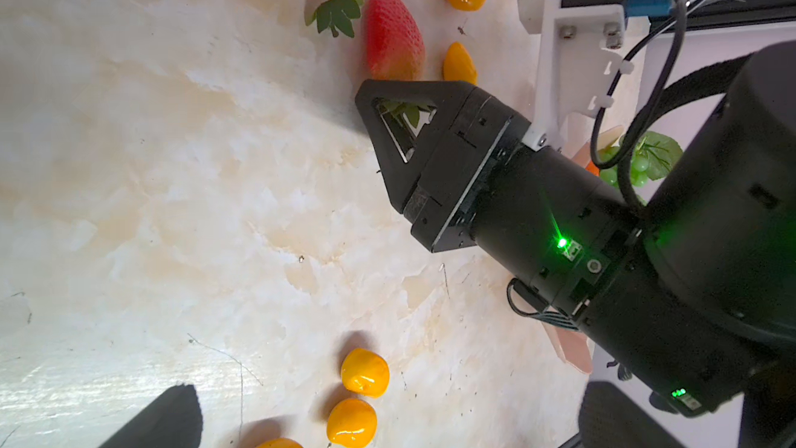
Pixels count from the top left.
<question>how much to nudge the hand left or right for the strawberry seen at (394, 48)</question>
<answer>Right: 0.6 cm.</answer>
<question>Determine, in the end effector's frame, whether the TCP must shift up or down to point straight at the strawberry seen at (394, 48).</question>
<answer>Up.</answer>
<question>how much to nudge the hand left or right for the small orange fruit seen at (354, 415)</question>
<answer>Left: 1.9 cm.</answer>
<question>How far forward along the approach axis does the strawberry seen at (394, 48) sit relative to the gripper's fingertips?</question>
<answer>17.6 cm.</answer>
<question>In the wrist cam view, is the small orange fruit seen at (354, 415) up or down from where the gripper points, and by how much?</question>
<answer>Down: 14.7 cm.</answer>
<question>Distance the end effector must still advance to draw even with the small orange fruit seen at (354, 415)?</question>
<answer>10.1 cm.</answer>
